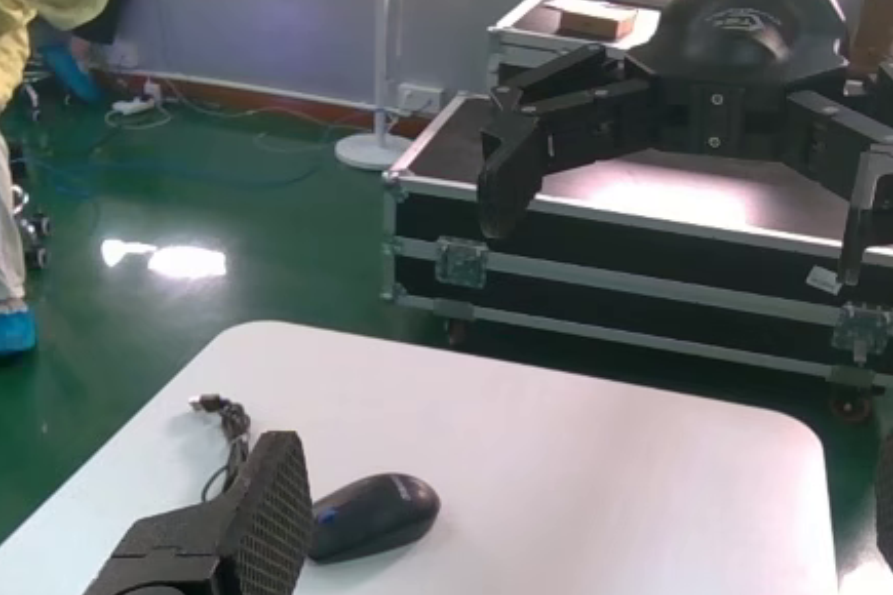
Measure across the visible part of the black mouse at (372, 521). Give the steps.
True size ≈ 5.1 cm
Edges: (363, 480), (380, 550)
Size in the image = sqrt((380 - 363)^2 + (550 - 480)^2) = 72 px
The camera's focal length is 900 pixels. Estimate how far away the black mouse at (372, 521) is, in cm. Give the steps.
Distance = focal length * true size / size in the image = 900 * 5.1 / 72 = 63.8 cm
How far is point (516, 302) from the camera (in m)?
2.176
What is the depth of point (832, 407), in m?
2.259
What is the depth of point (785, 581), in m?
0.633
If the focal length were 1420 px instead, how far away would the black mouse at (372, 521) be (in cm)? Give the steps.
Distance = focal length * true size / size in the image = 1420 * 5.1 / 72 = 100.6 cm
